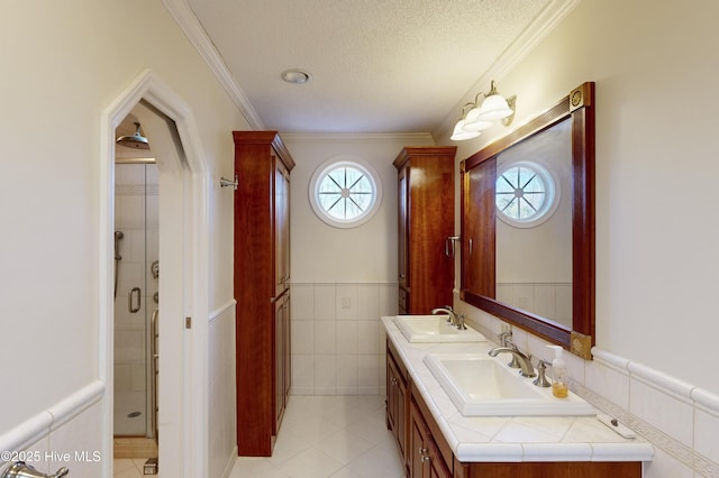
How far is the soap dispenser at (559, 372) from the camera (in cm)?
130.8
